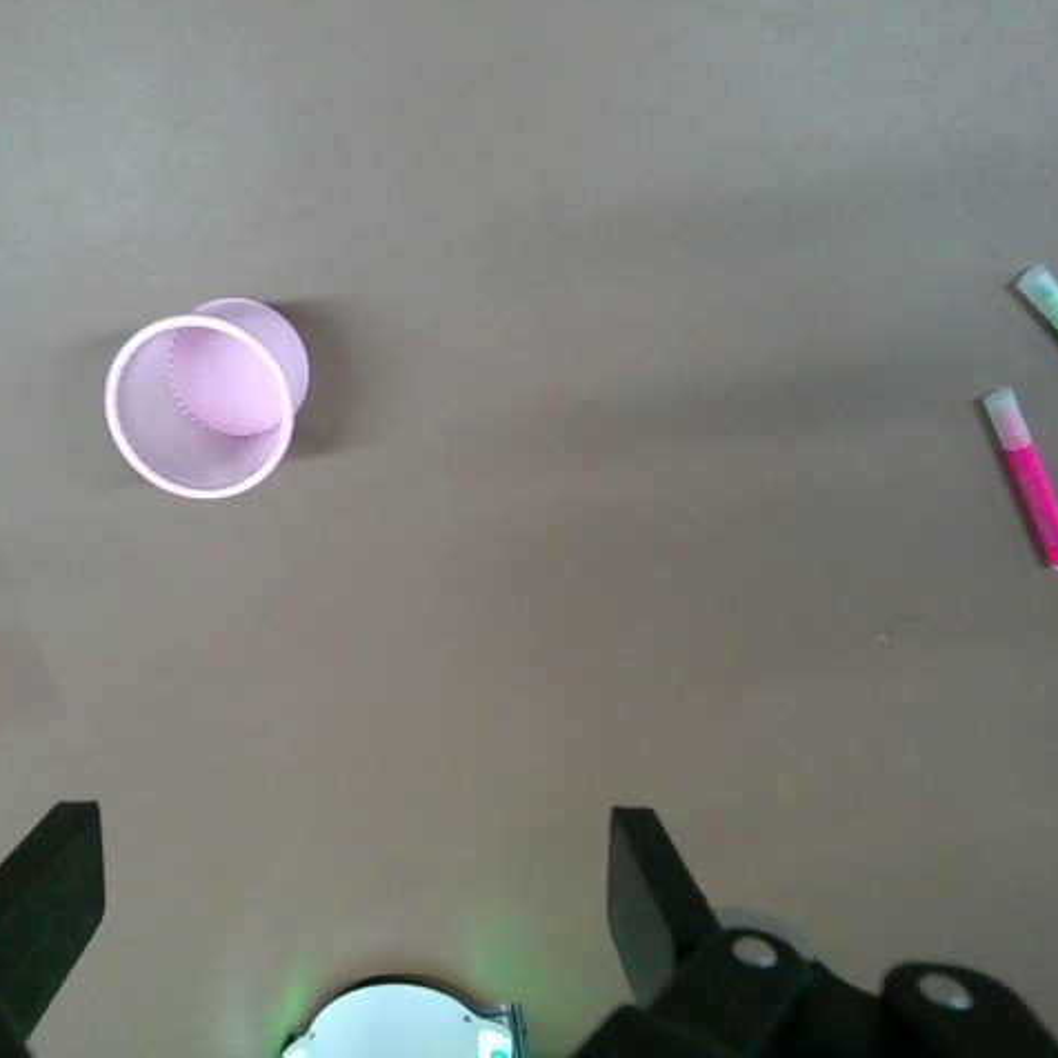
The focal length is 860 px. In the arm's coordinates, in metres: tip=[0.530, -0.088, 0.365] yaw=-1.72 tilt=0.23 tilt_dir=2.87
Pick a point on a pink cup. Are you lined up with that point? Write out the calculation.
Pink cup: at (205, 392)
Where the gripper would land: (410, 448)
Gap right in the image ≈ -0.116 m
Gap up in the image ≈ 0.038 m
Image right, in the arm's axes = (cos(yaw), sin(yaw)) = (cos(-1.72), sin(-1.72)) = (-0.149, -0.989)
Image up, in the arm's axes = (-sin(yaw), cos(yaw)) = (0.989, -0.149)
Move = gap right × image right + gap up × image up = -0.116 × (-0.149, -0.989) + 0.038 × (0.989, -0.149) = (0.055, 0.109) m
Goal = tip + move = (0.530, -0.088) + (0.055, 0.109) = (0.585, 0.021) m
Distance to move = √(0.055² + 0.109²) = 0.122 m
Lined up (within 0.02 m)? 0.122 ≥ 0.02, so no
